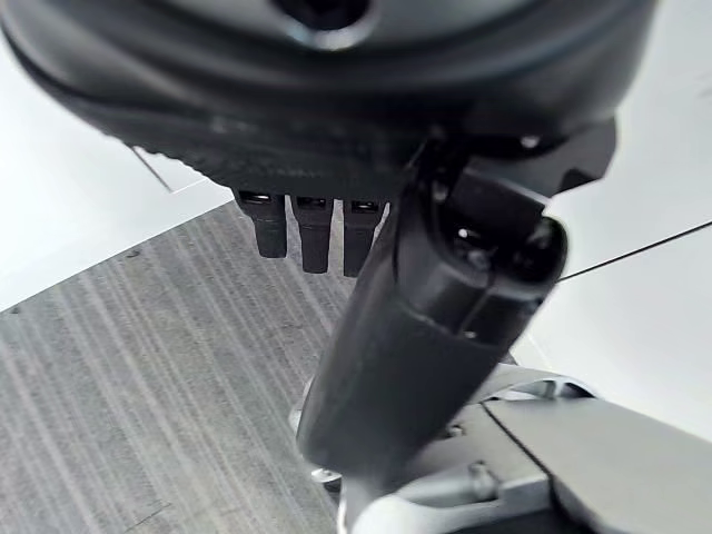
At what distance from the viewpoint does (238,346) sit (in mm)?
588

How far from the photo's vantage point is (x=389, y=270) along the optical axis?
0.198 feet

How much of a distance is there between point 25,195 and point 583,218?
24.03 inches

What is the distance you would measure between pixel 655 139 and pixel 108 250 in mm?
725

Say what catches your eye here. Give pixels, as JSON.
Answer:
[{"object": "striped floor", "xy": [135, 389]}]

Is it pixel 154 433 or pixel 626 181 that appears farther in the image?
pixel 154 433

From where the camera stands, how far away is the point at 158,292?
0.596m

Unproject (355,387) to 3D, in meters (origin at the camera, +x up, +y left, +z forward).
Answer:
(-0.022, 0.003, 0.070)

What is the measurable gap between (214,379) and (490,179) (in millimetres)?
621

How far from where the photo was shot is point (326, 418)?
0.257ft

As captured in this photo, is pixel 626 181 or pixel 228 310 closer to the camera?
pixel 626 181

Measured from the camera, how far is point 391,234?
6.2 centimetres

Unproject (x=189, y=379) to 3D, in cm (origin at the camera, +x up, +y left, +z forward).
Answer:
(-16.6, 30.5, 57.3)

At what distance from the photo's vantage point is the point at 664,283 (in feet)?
1.037

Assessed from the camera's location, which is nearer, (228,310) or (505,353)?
(505,353)

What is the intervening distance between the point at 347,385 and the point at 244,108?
53 millimetres

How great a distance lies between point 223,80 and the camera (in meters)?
0.046

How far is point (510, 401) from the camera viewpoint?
11.8 centimetres
